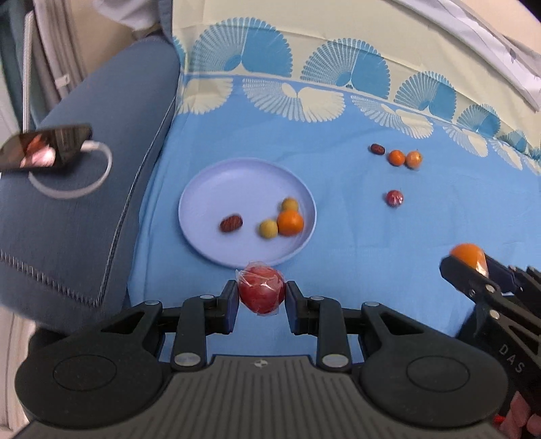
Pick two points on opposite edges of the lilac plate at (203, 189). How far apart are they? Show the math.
Actual size ≈ 20.0 cm
Edge pixels: (178, 214), (316, 211)
Apparent size = √((316 - 178)² + (214 - 211)²) = 138 px
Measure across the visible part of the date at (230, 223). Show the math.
Actual size ≈ 3.5 cm
Edge pixels: (218, 228), (242, 219)
Apparent size = √((242 - 218)² + (228 - 219)²) = 26 px
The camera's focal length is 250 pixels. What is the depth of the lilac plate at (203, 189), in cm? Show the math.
Distance = focal length · actual size / apparent size = 250 · 20.0 / 138 = 36.2 cm
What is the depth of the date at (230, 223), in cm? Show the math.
Distance = focal length · actual size / apparent size = 250 · 3.5 / 26 = 33.7 cm
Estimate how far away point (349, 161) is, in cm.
47.5
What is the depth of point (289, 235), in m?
0.35
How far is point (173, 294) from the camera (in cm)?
29.4
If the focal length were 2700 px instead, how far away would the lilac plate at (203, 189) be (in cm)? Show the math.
Distance = focal length · actual size / apparent size = 2700 · 20.0 / 138 = 391.3 cm
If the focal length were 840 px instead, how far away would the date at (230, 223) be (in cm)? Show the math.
Distance = focal length · actual size / apparent size = 840 · 3.5 / 26 = 113.1 cm
